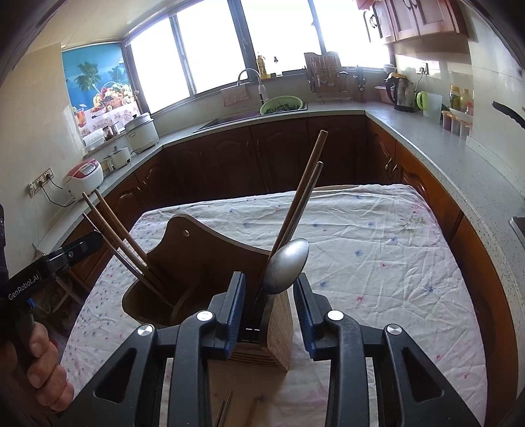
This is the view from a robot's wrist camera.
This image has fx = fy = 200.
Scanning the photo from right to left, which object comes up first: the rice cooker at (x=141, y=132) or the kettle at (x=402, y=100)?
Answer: the kettle
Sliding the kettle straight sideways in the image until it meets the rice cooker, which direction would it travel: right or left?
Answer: left
